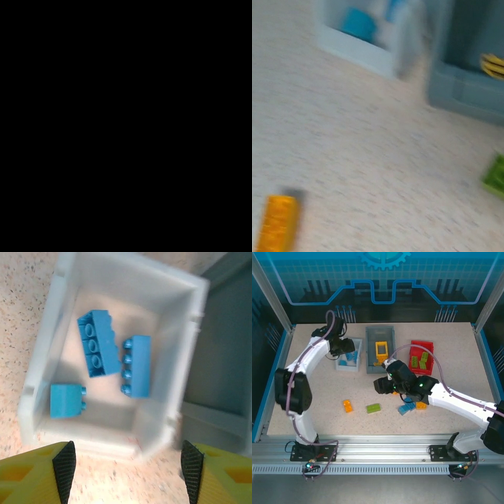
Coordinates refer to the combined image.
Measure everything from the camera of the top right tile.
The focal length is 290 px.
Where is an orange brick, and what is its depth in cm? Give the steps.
Position in the image: (276, 225)
Opposite edges: (261, 223), (297, 230)
Size in the image = sqrt((297 - 261)**2 + (230 - 223)**2) = 37 px
Physical size ~ 3.7 cm
Depth = focal length * physical size / size in the image = 290 * 3.7 / 37 = 29.0 cm
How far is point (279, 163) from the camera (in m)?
0.344
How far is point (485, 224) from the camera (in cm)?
26.2
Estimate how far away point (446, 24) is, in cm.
23.0
